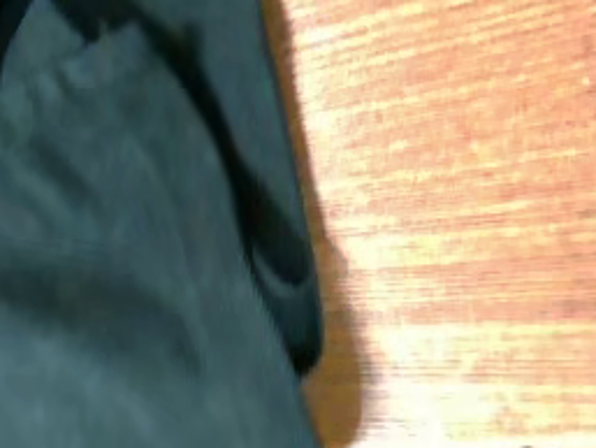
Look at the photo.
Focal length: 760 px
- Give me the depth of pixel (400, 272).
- Approximately 16.7 centimetres
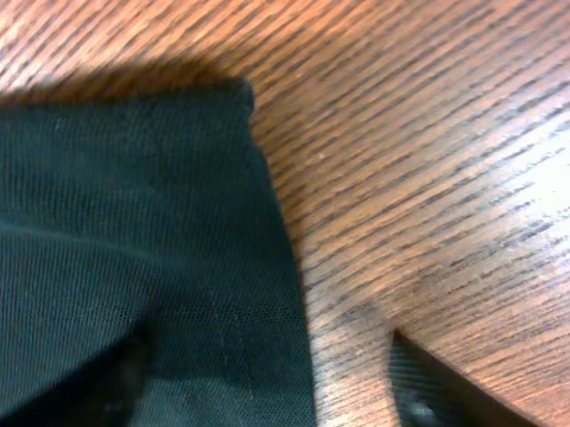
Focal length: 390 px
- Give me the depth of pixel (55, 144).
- Approximately 7.2 centimetres
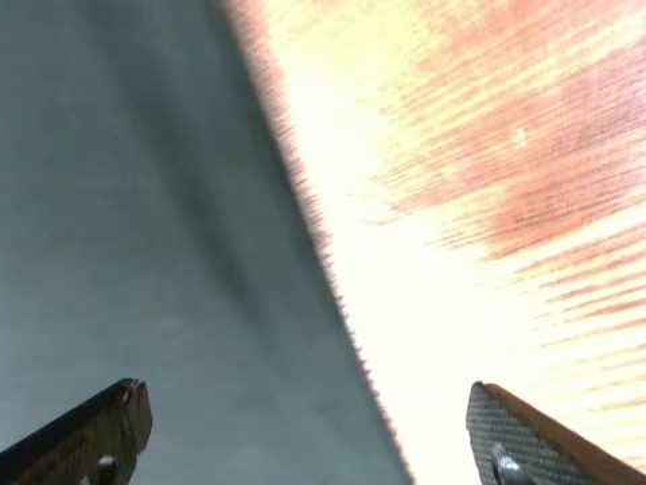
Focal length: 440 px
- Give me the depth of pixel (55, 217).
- Approximately 14.1 centimetres
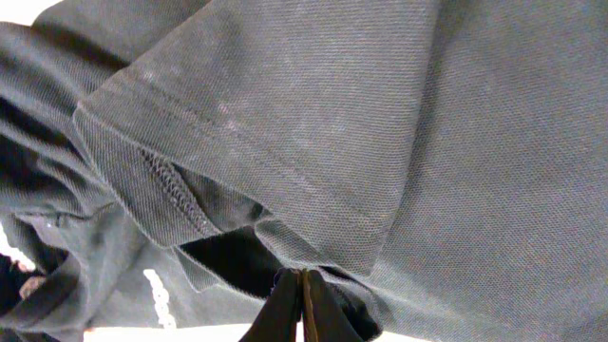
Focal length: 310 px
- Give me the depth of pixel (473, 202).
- Approximately 13.7 centimetres
